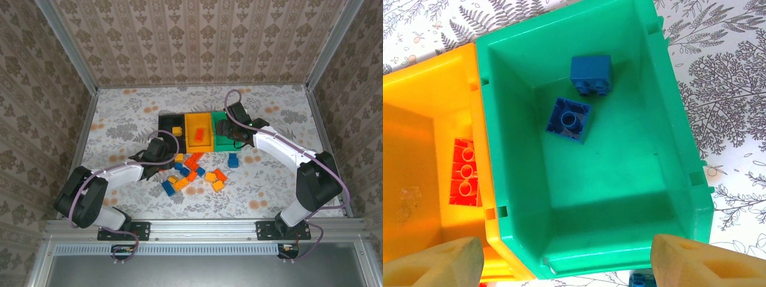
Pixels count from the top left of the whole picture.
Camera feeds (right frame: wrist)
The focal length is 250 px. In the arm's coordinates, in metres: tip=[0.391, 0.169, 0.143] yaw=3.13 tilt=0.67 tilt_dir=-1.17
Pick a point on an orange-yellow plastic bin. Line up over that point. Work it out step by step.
Orange-yellow plastic bin: at (415, 127)
Spot straight below the gripper: (609, 217)
Offset right in the picture ≈ -0.183 m
Offset up in the picture ≈ 0.087 m
Picture right, in the arm's axes = (cos(yaw), sin(yaw)) = (cos(3.13), sin(3.13)) = (-1.000, 0.012)
Picture up, in the arm's axes = (-sin(yaw), cos(yaw)) = (-0.012, -1.000)
Move = offset right × picture right + offset up × picture up = -0.183 × (-1.000, 0.012) + 0.087 × (-0.012, -1.000) = (0.182, -0.089) m
Target = tip + move = (0.391, 0.169) + (0.182, -0.089) = (0.573, 0.080) m
Distance to move = √(0.182² + (-0.089)²) = 0.203 m
Lined up before moving (within 0.02 m)? 0.203 ≥ 0.02, so no
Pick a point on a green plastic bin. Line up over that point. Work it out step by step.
Green plastic bin: at (689, 191)
Spot straight below the gripper: (609, 217)
Offset right in the picture ≈ 0.052 m
Offset up in the picture ≈ 0.021 m
Picture right, in the arm's axes = (cos(yaw), sin(yaw)) = (cos(3.13), sin(3.13)) = (-1.000, 0.012)
Picture up, in the arm's axes = (-sin(yaw), cos(yaw)) = (-0.012, -1.000)
Move = offset right × picture right + offset up × picture up = 0.052 × (-1.000, 0.012) + 0.021 × (-0.012, -1.000) = (-0.052, -0.020) m
Target = tip + move = (0.391, 0.169) + (-0.052, -0.020) = (0.339, 0.149) m
Distance to move = √((-0.052)² + (-0.020)²) = 0.056 m
Lined up before moving (within 0.02 m)? 0.056 ≥ 0.02, so no
